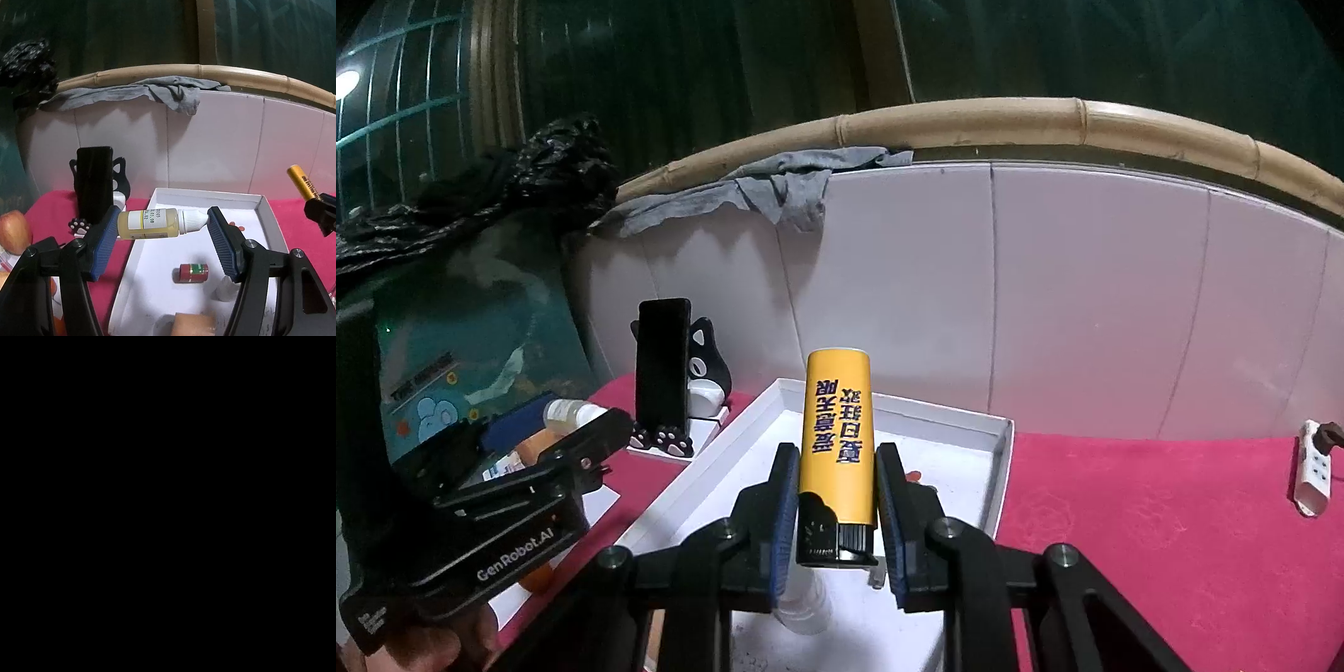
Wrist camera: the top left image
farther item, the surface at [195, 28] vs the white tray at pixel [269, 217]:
surface at [195, 28]
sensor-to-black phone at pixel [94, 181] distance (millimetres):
301
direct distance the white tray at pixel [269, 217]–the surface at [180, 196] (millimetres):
200
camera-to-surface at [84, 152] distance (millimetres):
303
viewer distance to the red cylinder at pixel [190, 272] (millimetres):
211
